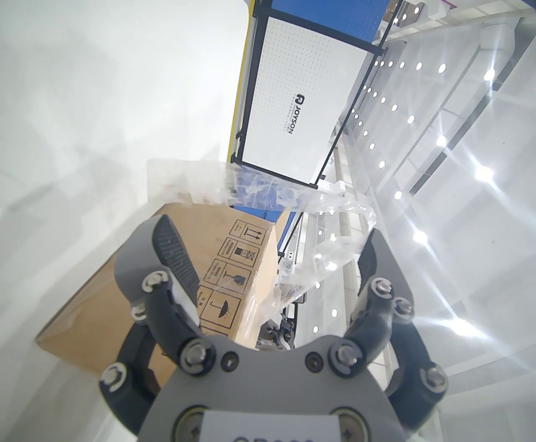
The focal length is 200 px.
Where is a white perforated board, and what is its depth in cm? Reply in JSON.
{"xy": [307, 63], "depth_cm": 185.0}
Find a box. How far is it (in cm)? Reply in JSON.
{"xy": [228, 243], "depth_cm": 27.7}
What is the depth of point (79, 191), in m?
0.154
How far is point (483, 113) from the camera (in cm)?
353.4
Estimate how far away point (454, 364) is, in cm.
311.7
